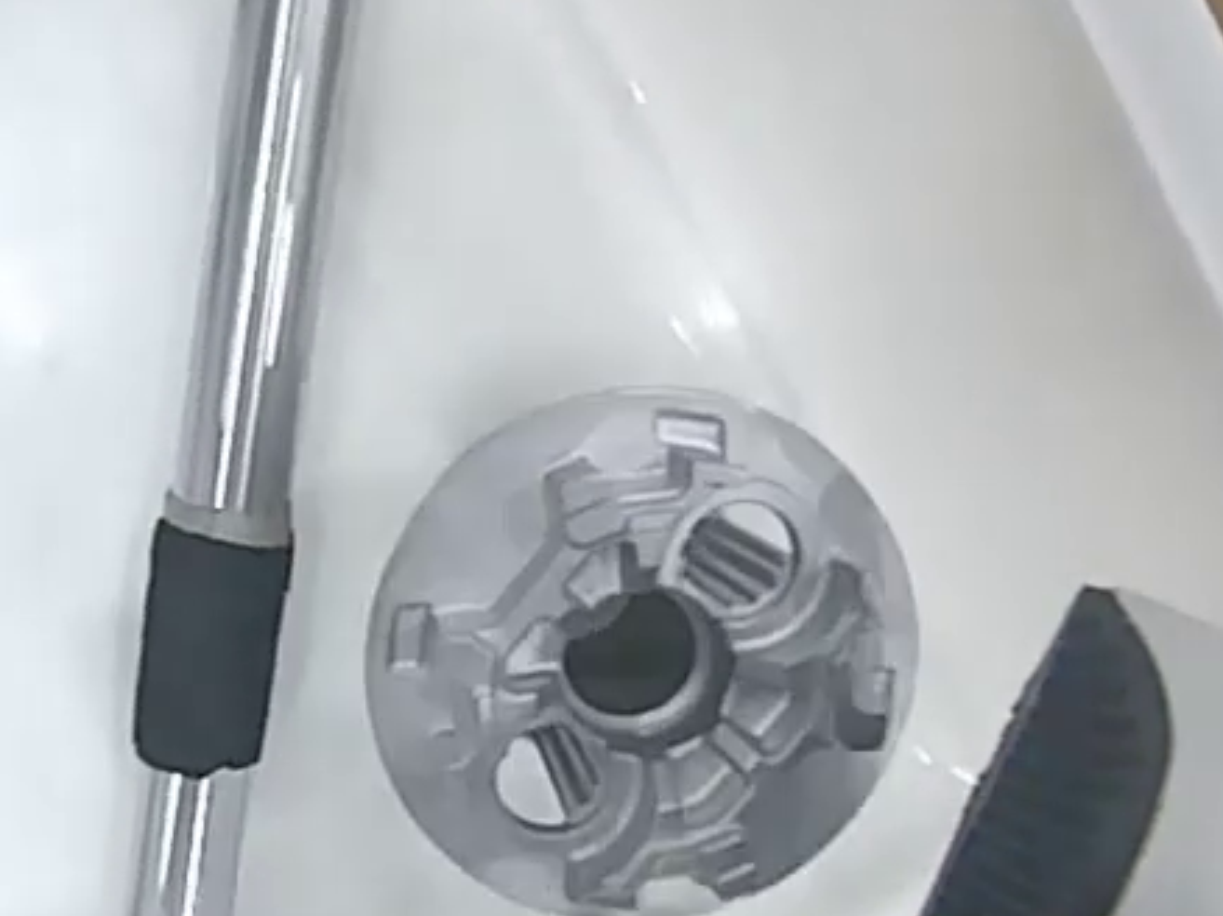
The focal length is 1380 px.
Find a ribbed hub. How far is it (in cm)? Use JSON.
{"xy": [624, 668], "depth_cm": 15.0}
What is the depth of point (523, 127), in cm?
18.7
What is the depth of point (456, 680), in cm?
15.3
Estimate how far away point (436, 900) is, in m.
0.20
